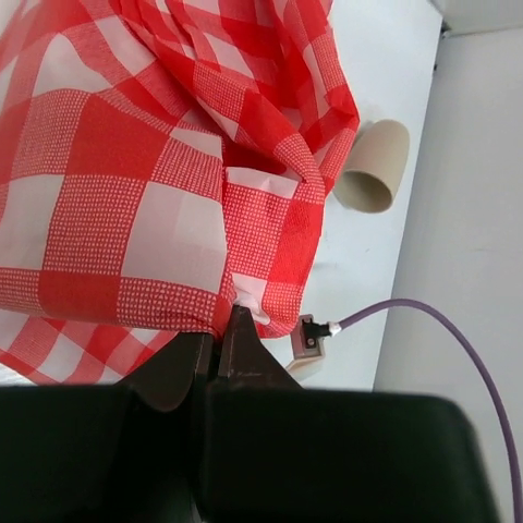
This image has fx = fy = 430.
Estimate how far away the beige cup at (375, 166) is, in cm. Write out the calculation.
Physical size ≈ 12.2 cm
Edge pixels: (356, 210), (396, 121)
Size in the image = √((396 - 356)² + (210 - 121)²) = 98 px
Depth = focal length × physical size / size in the image = 430 × 12.2 / 98 = 53.5 cm
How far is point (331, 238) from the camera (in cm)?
57.0
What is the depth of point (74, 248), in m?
0.136
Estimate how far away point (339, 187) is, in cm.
55.9
